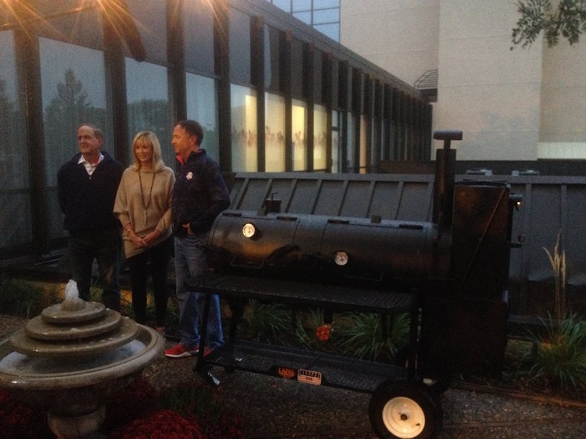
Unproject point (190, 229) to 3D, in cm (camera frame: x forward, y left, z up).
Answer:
(463, 83, -8)

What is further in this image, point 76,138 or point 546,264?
point 76,138

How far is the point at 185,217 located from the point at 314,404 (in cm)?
179

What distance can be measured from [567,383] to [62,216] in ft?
23.7

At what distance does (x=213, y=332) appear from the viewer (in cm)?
484

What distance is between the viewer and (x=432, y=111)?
32312mm

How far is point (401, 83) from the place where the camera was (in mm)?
25359

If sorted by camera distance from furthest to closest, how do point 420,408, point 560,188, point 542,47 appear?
point 542,47, point 560,188, point 420,408

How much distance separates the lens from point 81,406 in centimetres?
279

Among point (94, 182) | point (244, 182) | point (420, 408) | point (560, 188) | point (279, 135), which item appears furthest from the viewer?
point (279, 135)

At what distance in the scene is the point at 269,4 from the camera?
12.5m

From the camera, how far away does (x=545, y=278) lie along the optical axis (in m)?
5.80

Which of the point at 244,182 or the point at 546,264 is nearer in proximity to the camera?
the point at 546,264

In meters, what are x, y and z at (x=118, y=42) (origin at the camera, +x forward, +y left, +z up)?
(8.59, 2.62, 2.67)

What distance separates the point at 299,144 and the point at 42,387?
12579 mm

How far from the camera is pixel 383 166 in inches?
735

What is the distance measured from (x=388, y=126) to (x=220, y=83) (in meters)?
13.4

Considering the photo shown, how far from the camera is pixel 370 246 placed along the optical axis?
3842 millimetres

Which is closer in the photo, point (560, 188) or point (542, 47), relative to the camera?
point (560, 188)

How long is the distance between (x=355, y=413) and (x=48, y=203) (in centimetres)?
623

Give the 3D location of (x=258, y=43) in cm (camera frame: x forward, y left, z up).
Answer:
(1206, 74, 372)

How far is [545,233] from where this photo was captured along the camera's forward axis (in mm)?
6109

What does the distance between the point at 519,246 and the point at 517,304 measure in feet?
7.95
